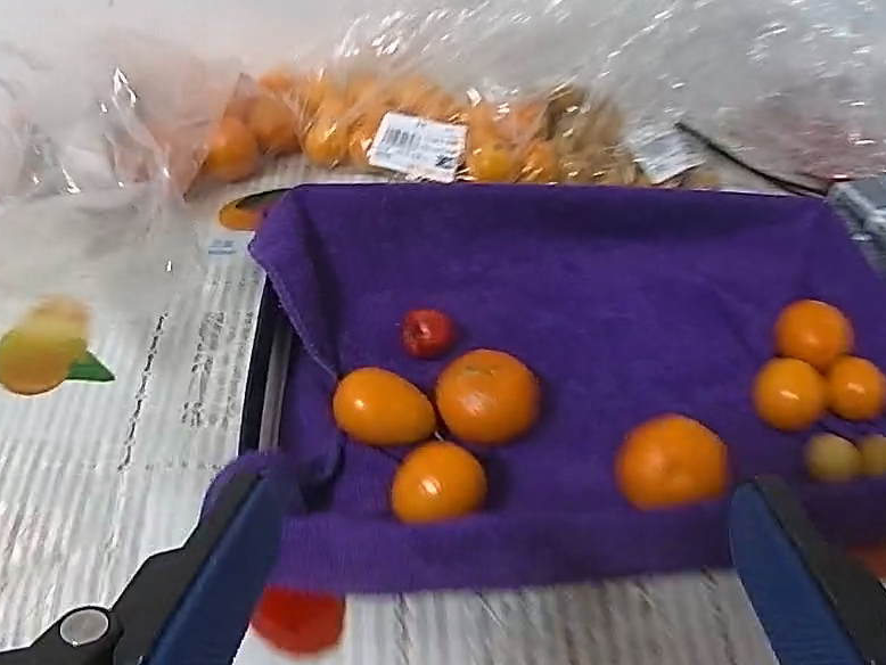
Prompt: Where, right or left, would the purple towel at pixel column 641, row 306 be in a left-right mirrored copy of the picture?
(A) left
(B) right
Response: (A) left

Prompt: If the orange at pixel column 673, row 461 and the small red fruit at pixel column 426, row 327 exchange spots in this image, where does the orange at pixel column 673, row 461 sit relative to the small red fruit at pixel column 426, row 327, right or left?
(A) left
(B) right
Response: (A) left

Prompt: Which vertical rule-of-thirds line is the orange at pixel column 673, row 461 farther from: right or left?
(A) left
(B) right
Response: (A) left

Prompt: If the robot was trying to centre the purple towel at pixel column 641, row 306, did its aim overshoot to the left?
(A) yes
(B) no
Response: (A) yes

